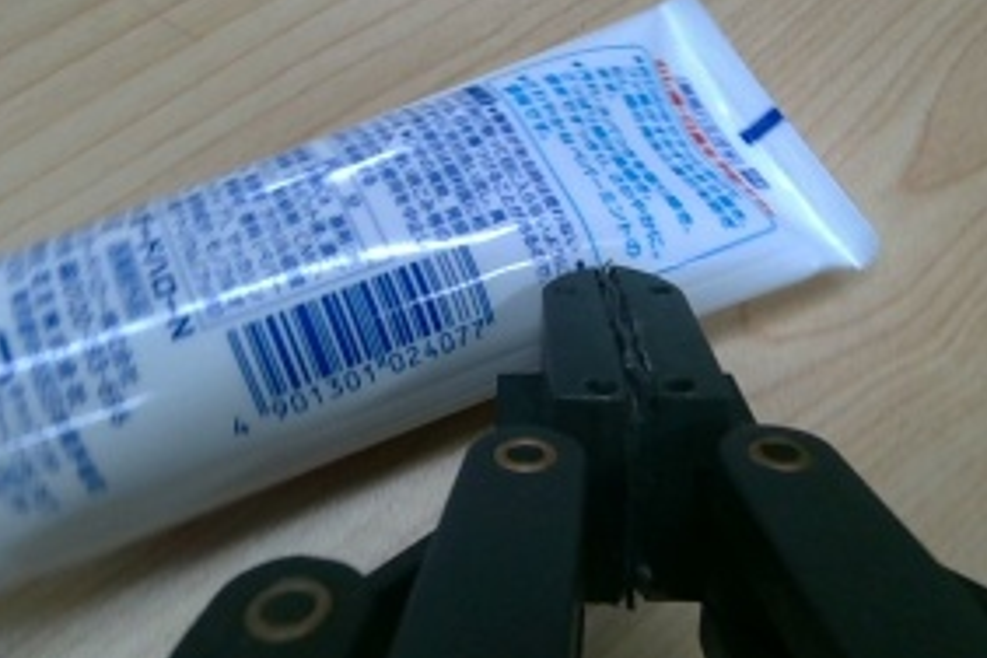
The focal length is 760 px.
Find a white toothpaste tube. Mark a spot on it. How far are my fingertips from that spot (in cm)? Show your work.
Where the fingertips would meet: at (590, 341), depth ≈ 11.4 cm
White toothpaste tube: at (131, 369), depth ≈ 9.5 cm
Ahead = object depth − fingertip depth = 9.5 − 11.4 = -1.9 cm
Right of the fingertips ≈ -5.9 cm
Down from the fingertips ≈ 0.2 cm
Distance = √(ahead² + right² + down²) = √((-1.9)² + (-5.9)² + 0.2²) = 6.2 cm
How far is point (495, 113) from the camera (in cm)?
12.1
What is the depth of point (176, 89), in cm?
14.5
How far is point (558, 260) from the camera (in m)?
0.102
